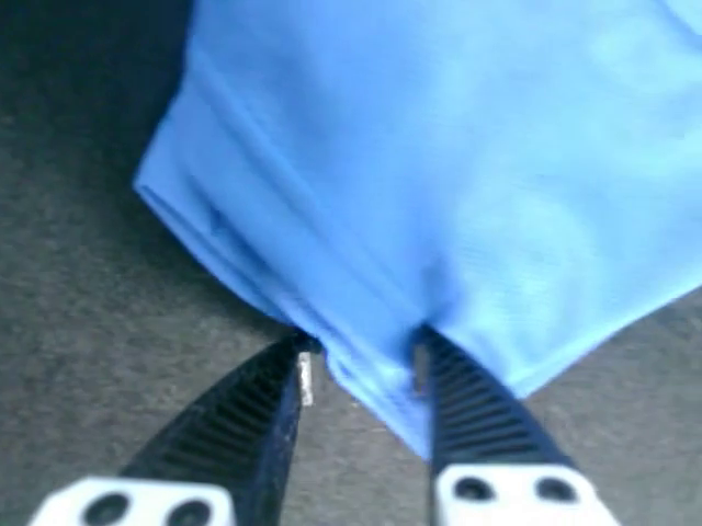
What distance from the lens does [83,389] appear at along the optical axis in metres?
0.126

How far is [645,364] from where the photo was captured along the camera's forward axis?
12.6 cm

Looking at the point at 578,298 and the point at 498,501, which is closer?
the point at 498,501

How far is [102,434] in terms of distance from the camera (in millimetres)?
131

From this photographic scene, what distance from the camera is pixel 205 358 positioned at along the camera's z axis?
12.4cm

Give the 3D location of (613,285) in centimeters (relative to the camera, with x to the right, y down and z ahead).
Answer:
(6.2, 0.5, 12.2)

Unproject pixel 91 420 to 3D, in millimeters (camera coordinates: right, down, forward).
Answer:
(-71, 41, 130)

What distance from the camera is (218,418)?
0.301 ft

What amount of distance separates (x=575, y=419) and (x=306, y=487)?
0.242 feet

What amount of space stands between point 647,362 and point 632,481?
1.55 inches

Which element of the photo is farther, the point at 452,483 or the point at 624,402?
the point at 624,402

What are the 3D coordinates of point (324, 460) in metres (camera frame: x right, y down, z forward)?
(-0.010, 0.052, 0.130)

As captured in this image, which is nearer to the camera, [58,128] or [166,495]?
[166,495]

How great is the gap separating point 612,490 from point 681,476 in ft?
0.066

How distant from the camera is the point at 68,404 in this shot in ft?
0.419

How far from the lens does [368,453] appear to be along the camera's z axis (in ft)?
0.427

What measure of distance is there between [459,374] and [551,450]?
26 millimetres

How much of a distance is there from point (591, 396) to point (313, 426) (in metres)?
0.073

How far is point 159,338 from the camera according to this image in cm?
12.1

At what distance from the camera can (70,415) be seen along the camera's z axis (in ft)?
0.423
